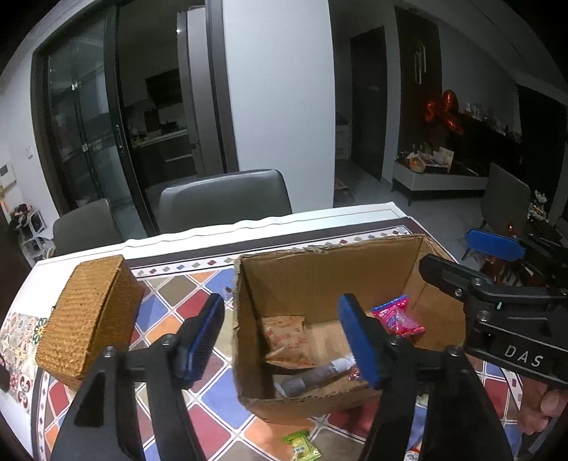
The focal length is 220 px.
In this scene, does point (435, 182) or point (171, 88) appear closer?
point (435, 182)

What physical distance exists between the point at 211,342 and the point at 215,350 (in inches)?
9.11

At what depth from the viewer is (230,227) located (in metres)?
0.544

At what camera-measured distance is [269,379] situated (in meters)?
0.239

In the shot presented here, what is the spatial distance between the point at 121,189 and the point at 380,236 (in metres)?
1.711

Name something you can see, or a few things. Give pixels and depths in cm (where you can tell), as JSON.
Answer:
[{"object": "pink packet", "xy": [398, 316], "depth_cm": 25.7}, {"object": "woven brown box", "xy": [89, 312]}, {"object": "beige packet", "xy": [286, 337], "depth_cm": 24.8}, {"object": "green candy", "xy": [302, 443]}, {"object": "grey stick pack", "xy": [312, 376], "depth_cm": 22.4}, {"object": "open cardboard box", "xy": [320, 270], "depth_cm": 23.8}]

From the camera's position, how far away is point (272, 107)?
1.031 metres

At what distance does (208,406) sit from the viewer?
0.213m

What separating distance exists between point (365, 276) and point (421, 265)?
5.36 inches

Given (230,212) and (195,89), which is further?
(195,89)

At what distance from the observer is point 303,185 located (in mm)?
1347

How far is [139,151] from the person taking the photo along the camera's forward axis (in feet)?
8.422

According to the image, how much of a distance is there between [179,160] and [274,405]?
3.338 metres

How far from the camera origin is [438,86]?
150.9cm

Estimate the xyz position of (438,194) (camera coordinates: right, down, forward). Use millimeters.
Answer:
(1897, -569, 2092)

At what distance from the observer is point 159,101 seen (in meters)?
2.432

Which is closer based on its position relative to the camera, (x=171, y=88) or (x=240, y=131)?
(x=240, y=131)

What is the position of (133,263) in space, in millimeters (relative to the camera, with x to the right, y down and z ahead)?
(-371, 55, 455)
